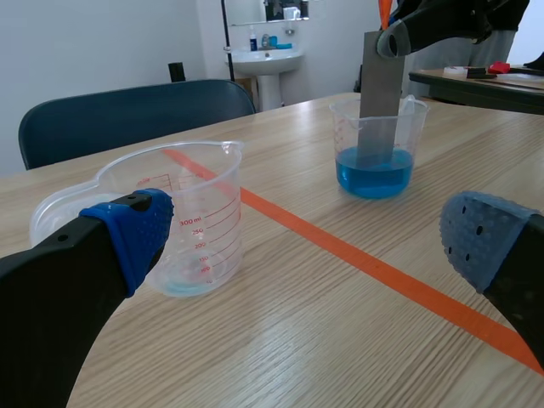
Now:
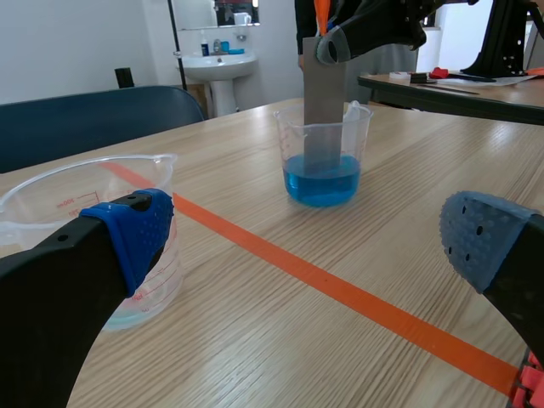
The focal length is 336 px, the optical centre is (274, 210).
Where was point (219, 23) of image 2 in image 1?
[268, 18]
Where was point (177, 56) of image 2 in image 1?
[227, 51]
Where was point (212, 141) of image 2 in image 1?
[264, 133]
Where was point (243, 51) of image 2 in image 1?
[291, 46]
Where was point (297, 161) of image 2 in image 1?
[351, 154]
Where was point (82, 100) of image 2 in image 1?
[145, 93]
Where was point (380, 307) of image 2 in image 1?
[431, 294]
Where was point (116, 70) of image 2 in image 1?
[170, 65]
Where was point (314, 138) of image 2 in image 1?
[368, 131]
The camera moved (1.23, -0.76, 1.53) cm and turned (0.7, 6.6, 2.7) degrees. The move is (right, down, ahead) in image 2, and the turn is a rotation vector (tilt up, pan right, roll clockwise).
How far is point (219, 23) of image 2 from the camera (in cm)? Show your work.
Match in image 1: (268, 18)
Lens distortion: small
With the camera's turn undone = (268, 18) rotated by (-0.7, -6.6, -2.7) degrees = (220, 23)
Parallax in x = 220 - 219 = 1 px, too small to triangulate
Depth: about 249.8 cm
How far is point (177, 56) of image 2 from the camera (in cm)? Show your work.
Match in image 1: (227, 51)
Lens distortion: small
With the camera's turn undone = (227, 51) rotated by (-0.7, -6.6, -2.7) degrees = (180, 56)
Parallax in x = 180 - 177 = 3 px, too small to triangulate
Depth: about 206.1 cm
